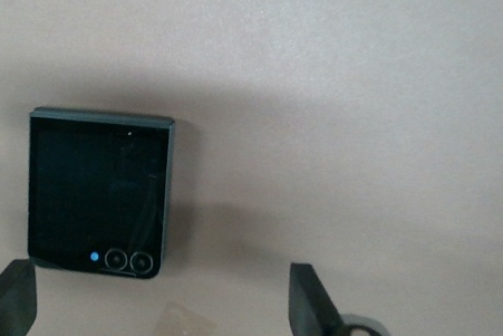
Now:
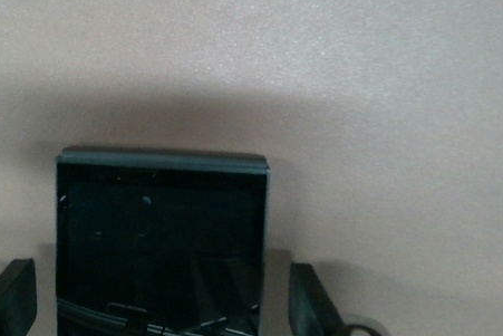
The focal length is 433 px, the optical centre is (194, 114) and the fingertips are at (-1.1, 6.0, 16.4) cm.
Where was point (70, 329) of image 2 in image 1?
[37, 230]
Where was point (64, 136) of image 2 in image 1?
[38, 100]
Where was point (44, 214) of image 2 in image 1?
[20, 153]
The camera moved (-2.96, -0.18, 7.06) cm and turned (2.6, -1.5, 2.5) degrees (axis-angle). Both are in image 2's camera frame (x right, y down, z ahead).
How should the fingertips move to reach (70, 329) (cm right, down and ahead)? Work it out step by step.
Same point in image 1: (37, 230)
Lens distortion: small
Without the rotation = (37, 230) rotated by (-2.6, 1.5, -2.5) degrees = (53, 257)
Shift in y = 257 − 329 = -72 px
Pixels from centre = 257 − 114 = 143 px
Depth = (focal length × move down − pixels from centre × move ahead) / shift = (433 × (-0.18) − 143 × 7.06) / (-72) = (-77.94 − 1009.58) / (-72) = -1087.52 / (-72) = 15.1 cm
Right of the camera = (x − centre x) × depth / focal length = (70 − 194) × 15.1 / 433 = -4.3 cm
Down from the camera = (y − centre y) × depth / focal length = (329 − 114) × 15.1 / 433 = 7.5 cm
Offset = (right, down, depth) − fingertips = (-4.3, 7.5, 15.1) − (-1.1, 6.0, 16.4) = (-3.2, 1.5, -1.3) cm
Between the fingers? maybe
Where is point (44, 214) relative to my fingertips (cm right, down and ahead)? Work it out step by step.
Same point in image 1: (20, 153)
Lens distortion: small
Without the rotation = (20, 153) rotated by (-2.6, 1.5, -2.5) degrees = (34, 180)
Shift in y = 180 − 214 = -34 px
Pixels from centre = 180 − 114 = 66 px
Depth = (focal length × move down − pixels from centre × move ahead) / shift = (433 × (-0.18) − 66 × 7.06) / (-34) = (-77.94 − 465.96) / (-34) = -543.9 / (-34) = 16.0 cm
Right of the camera = (x − centre x) × depth / focal length = (44 − 194) × 16.0 / 433 = -5.5 cm
Down from the camera = (y − centre y) × depth / focal length = (214 − 114) × 16.0 / 433 = 3.7 cm
Offset = (right, down, depth) − fingertips = (-5.5, 3.7, 16.0) − (-1.1, 6.0, 16.4) = (-4.4, -2.3, -0.4) cm
Between the fingers? no
